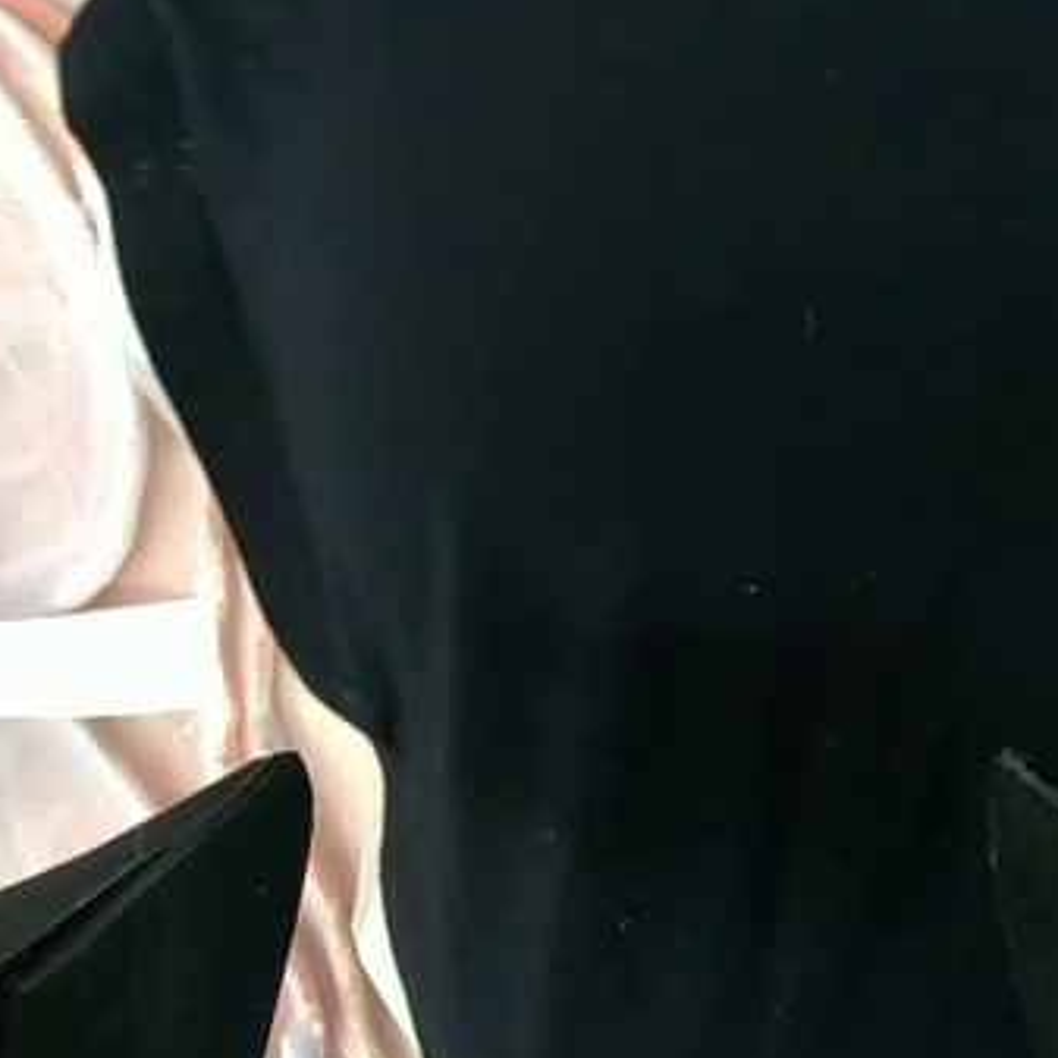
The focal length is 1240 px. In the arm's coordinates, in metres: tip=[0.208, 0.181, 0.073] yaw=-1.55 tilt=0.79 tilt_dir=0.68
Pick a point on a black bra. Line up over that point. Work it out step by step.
Black bra: pixel (657, 384)
Spot straight below the gripper: (760, 663)
Error right in the image ~ -0.012 m
Error up in the image ~ 0.039 m
Image right, in the arm's axes = (cos(yaw), sin(yaw)) = (cos(-1.55), sin(-1.55)) = (0.021, -1.000)
Image up, in the arm's axes = (-sin(yaw), cos(yaw)) = (1.000, 0.021)
Move = error right * image right + error up * image up = -0.012 * (0.021, -1.000) + 0.039 * (1.000, 0.021) = (0.039, 0.013) m
Goal = tip + move = (0.208, 0.181) + (0.039, 0.013) = (0.247, 0.194) m
Distance to move = sqrt(0.039**2 + 0.013**2) = 0.041 m
Lined up to begin with (within 0.02 m)? 0.041 >= 0.02, so no
